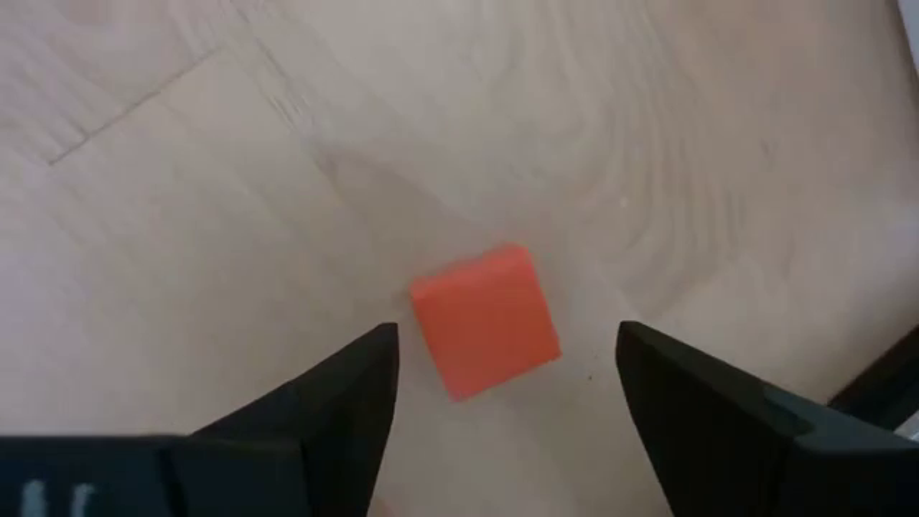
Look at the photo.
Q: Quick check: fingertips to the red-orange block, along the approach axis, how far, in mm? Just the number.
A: 6
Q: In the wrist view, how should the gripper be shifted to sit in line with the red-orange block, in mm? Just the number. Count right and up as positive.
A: (-6, 7)
